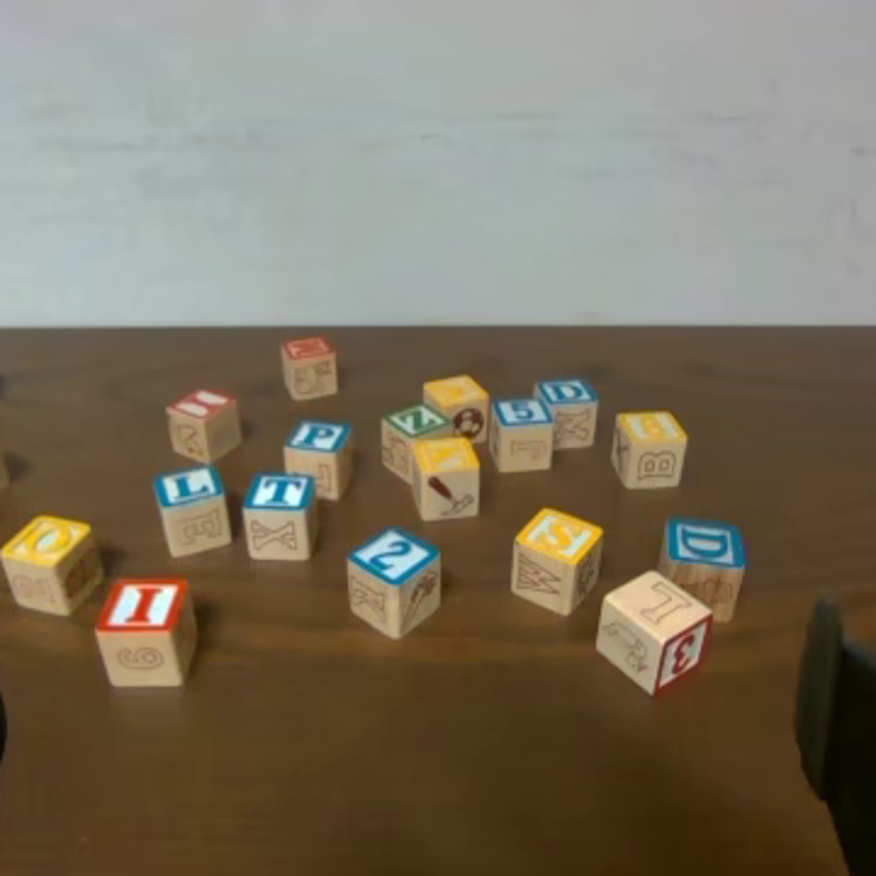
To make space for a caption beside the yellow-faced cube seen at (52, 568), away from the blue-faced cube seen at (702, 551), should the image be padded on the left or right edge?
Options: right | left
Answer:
left
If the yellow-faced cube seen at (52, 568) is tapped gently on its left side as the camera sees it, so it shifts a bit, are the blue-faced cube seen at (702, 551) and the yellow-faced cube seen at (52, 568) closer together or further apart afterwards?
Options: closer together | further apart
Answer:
closer together
